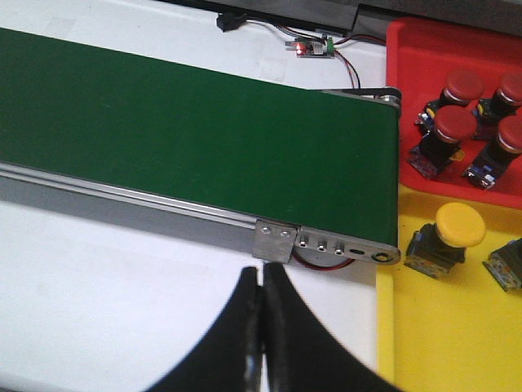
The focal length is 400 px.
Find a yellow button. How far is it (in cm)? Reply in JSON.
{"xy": [459, 224], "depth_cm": 31.1}
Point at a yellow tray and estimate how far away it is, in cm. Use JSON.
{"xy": [440, 327], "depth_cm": 34.3}
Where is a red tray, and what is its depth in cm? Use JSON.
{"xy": [416, 49], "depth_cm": 52.5}
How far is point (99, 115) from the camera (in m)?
0.353
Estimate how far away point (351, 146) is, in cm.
35.5
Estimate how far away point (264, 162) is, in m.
0.339
